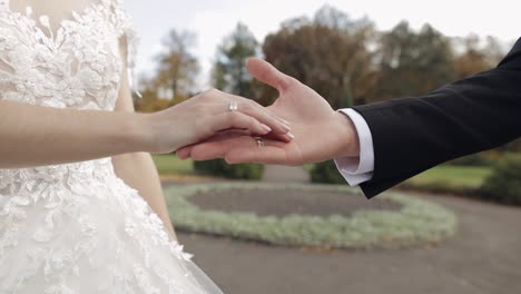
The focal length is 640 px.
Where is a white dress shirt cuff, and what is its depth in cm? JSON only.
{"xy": [366, 153], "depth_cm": 84.3}
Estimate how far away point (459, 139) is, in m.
0.841
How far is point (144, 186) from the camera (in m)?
0.888
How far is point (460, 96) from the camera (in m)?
0.845
